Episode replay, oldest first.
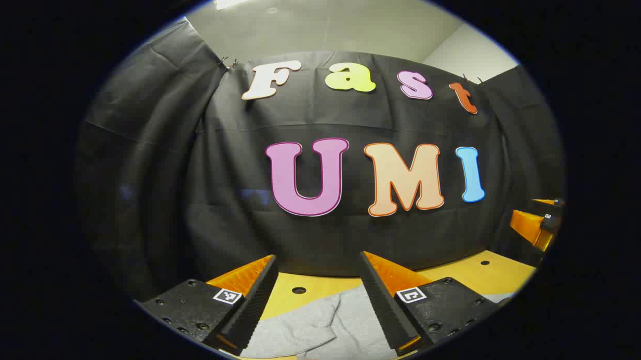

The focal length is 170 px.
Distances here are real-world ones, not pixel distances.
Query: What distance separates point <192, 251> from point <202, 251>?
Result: 6.0 cm
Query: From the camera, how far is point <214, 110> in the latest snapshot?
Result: 63.9 cm
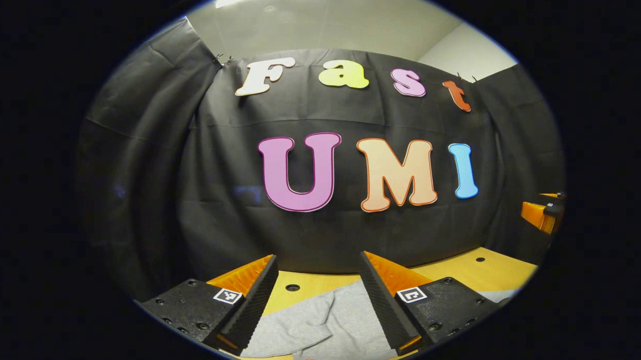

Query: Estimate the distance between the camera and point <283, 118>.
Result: 63.6 cm
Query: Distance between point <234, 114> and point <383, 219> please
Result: 82.2 cm
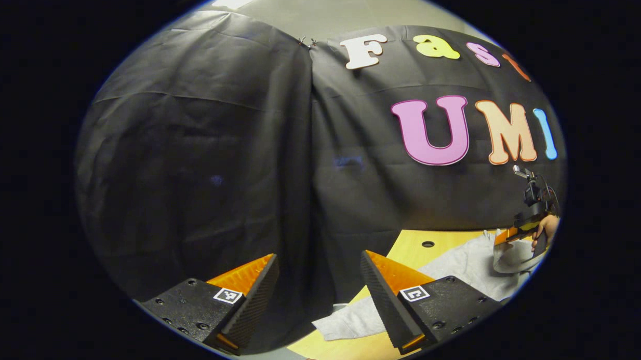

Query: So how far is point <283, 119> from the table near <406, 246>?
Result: 67.9 cm
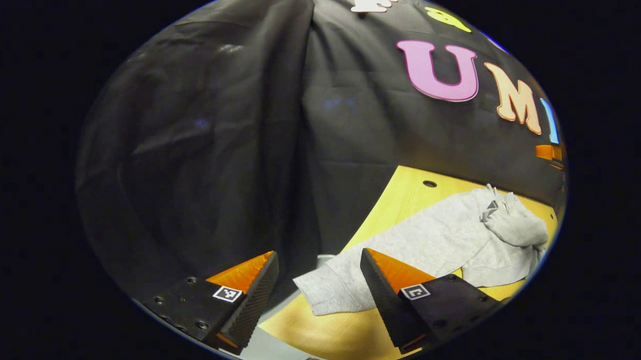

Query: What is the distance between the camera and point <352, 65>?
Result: 51.2 cm
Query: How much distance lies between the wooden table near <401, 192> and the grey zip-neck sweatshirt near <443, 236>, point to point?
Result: 21.6 cm
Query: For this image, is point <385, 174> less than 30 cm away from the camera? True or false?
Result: false
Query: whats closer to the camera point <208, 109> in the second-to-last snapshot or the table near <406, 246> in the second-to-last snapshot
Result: point <208, 109> in the second-to-last snapshot
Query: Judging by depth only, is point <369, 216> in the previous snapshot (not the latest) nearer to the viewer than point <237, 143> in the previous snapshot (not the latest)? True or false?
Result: false
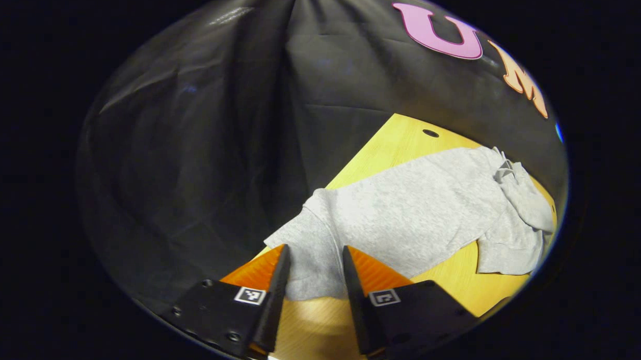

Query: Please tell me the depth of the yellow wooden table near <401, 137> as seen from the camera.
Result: 35.2 cm
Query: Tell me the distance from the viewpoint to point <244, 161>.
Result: 42.4 cm
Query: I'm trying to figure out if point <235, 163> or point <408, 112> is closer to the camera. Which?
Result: point <235, 163>
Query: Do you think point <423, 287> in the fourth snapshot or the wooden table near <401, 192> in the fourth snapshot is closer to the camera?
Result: point <423, 287> in the fourth snapshot
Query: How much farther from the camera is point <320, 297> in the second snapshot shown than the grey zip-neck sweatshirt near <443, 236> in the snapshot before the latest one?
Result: 14.8 cm
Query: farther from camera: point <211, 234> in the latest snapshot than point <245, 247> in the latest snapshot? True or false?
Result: false
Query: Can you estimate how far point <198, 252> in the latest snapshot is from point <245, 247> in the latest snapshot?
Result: 18.5 cm
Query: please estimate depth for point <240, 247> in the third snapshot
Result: 38.0 cm
